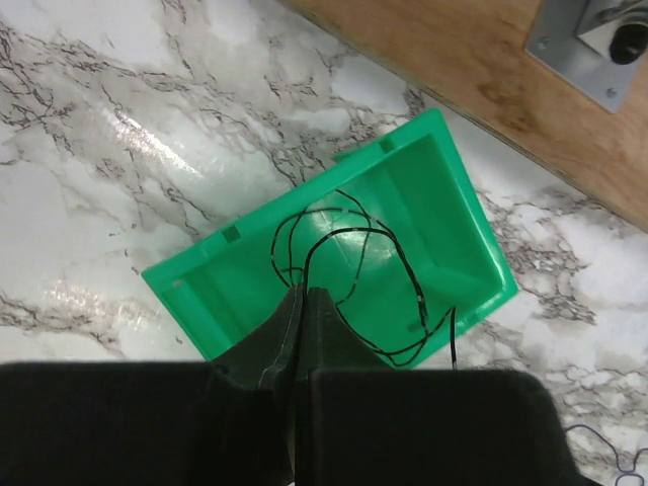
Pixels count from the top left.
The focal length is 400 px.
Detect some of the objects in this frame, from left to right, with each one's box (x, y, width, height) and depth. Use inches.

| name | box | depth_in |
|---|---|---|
| green plastic bin | [143, 110, 373, 249] | 9.8 |
| wooden board | [284, 0, 364, 230] | 10.9 |
| metal bracket | [525, 0, 119, 112] | 11.5 |

